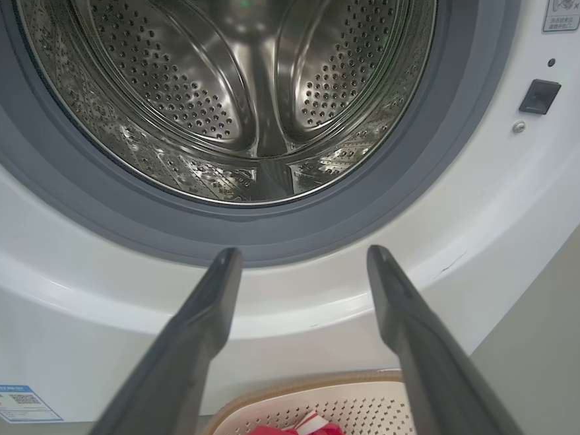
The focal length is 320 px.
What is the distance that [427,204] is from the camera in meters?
0.274

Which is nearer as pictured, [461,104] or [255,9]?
[461,104]

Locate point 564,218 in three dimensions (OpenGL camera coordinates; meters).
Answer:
(0.241, -0.001, -0.271)

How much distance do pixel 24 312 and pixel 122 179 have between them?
0.146 metres

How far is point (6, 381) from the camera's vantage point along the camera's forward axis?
1.232 ft

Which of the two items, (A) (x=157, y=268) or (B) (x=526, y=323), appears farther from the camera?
(B) (x=526, y=323)

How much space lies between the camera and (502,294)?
341 millimetres

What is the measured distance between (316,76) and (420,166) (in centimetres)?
32.8

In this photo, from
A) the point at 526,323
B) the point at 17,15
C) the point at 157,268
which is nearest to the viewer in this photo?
the point at 17,15

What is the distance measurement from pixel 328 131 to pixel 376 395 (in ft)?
1.353

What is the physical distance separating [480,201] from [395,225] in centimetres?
7.4

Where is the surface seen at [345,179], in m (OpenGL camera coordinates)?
(0.055, 0.038, -0.319)

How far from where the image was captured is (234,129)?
556 mm

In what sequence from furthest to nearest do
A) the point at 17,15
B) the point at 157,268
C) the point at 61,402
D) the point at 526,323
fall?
the point at 526,323, the point at 61,402, the point at 157,268, the point at 17,15

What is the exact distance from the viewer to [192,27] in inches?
17.66

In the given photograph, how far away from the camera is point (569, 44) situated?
191 mm

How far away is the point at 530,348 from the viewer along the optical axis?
2.003ft

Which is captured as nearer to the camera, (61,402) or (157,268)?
(157,268)

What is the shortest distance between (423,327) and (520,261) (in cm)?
30.3

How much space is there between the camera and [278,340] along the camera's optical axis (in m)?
0.355

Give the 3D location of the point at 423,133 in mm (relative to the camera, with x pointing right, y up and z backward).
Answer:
(102, 64, -241)

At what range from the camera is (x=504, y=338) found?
62.1 centimetres

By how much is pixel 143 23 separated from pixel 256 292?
0.385 metres
